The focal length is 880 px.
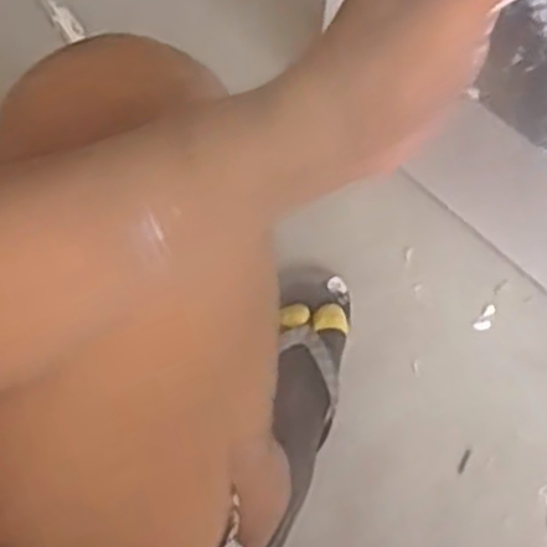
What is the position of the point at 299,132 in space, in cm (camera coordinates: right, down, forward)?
(1.0, -5.2, 32.4)

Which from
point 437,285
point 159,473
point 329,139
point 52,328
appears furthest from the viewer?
point 437,285

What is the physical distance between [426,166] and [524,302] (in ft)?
0.54

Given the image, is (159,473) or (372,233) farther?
(372,233)

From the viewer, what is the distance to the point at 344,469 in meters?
0.83

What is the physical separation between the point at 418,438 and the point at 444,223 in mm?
208

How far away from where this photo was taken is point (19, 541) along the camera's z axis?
0.45 m

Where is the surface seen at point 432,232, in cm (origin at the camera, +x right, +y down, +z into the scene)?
(15.6, -4.0, 85.2)

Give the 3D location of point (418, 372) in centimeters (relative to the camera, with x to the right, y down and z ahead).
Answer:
(14.0, 9.5, 83.9)

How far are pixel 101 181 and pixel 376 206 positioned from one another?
0.52 metres

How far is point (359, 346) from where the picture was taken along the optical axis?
845mm

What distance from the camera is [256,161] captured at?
0.33m

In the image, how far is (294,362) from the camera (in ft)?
2.64

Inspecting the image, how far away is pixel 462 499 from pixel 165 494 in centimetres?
42.3

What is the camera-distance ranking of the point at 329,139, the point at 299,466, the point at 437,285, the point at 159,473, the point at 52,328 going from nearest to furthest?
the point at 329,139 < the point at 52,328 < the point at 159,473 < the point at 299,466 < the point at 437,285

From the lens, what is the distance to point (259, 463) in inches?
25.92

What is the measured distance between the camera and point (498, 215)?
82.5 cm

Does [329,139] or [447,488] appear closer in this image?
[329,139]

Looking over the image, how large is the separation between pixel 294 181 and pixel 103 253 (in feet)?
0.27

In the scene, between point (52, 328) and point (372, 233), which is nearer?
point (52, 328)

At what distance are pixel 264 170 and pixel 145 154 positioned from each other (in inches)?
1.94

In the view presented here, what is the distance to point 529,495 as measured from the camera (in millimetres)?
800

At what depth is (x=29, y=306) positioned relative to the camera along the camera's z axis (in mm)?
377
